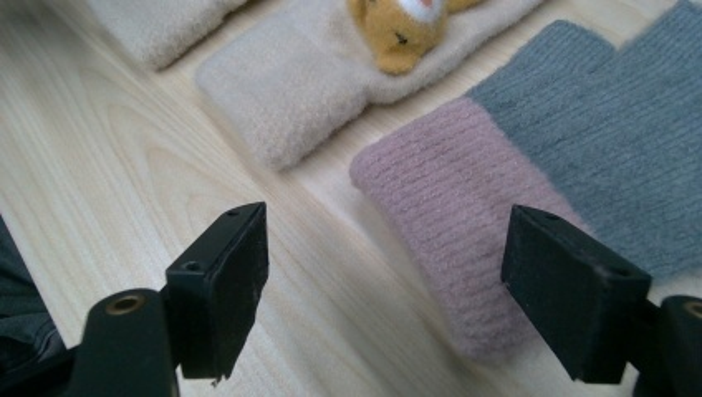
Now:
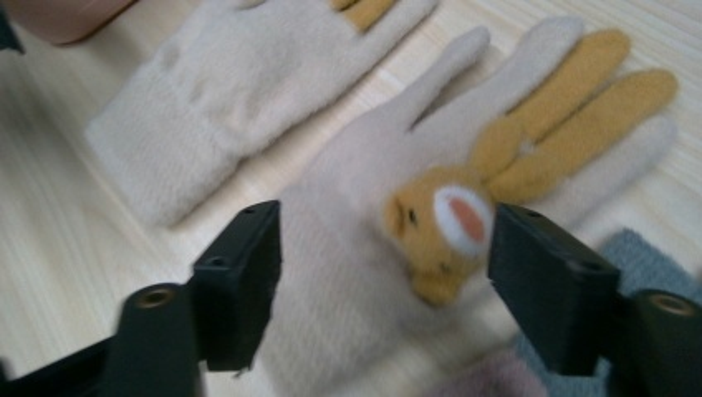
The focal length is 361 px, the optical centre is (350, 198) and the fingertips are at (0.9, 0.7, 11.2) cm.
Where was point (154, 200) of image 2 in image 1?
[146, 35]
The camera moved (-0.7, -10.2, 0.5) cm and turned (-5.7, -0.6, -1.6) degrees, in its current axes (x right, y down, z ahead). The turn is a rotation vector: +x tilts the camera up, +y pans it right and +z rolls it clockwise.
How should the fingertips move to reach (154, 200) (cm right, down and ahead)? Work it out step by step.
In image 1: (146, 35)
Lens distortion: small
Without the rotation = (146, 35) rotated by (5.7, 0.6, 1.6) degrees = (146, -15)
Parallax in y = -15 - 200 = -215 px
Pixels from centre = -15 - 198 = -213 px
Depth = (focal length * move down - pixels from centre * move ahead) / parallax = (361 * (-10.2) - (-213) * 0.5) / (-215) = (-3682.2 - (-106.5)) / (-215) = -3575.7 / (-215) = 16.6 cm
Right of the camera = (x - centre x) * depth / focal length = (154 - 350) * 16.6 / 361 = -9.0 cm
Down from the camera = (y - centre y) * depth / focal length = (200 - 198) * 16.6 / 361 = 0.1 cm
Offset = (right, down, depth) - fingertips = (-9.0, 0.1, 16.6) - (0.9, 0.7, 11.2) = (-9.9, -0.6, 5.4) cm
Between the fingers? no
